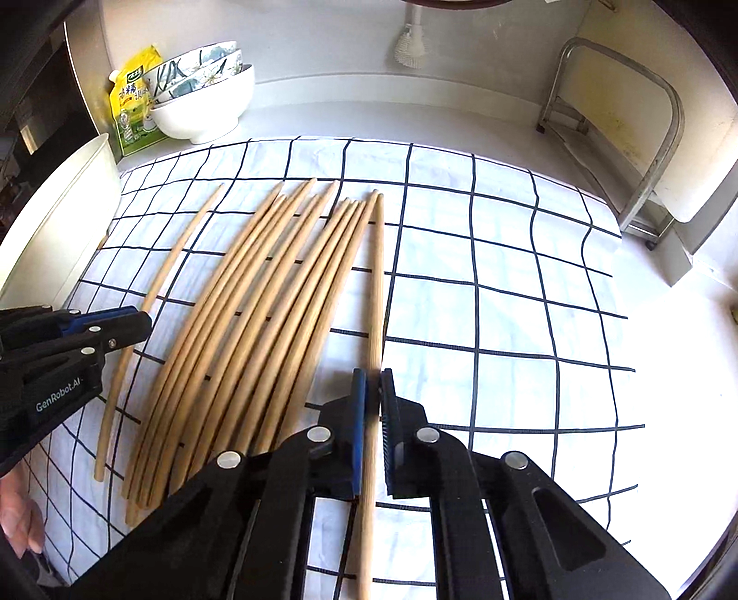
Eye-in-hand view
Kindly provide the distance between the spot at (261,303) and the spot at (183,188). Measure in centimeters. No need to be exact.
17
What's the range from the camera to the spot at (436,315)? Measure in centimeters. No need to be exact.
14
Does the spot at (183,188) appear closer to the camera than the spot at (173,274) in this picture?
no
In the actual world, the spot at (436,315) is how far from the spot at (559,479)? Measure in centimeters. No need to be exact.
11
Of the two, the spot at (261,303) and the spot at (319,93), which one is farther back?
spot at (319,93)
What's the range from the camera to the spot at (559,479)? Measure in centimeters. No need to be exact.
10
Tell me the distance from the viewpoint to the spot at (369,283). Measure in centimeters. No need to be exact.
15
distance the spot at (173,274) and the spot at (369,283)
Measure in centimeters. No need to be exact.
13
